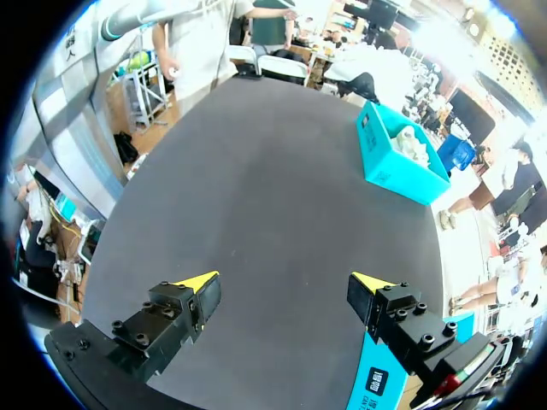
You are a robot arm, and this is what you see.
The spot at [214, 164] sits 17 in from the camera.
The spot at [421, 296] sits 14 in from the camera.
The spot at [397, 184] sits 19 in from the camera.
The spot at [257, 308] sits 11 in from the camera.
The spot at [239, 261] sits 13 in from the camera.
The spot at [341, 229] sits 16 in from the camera.
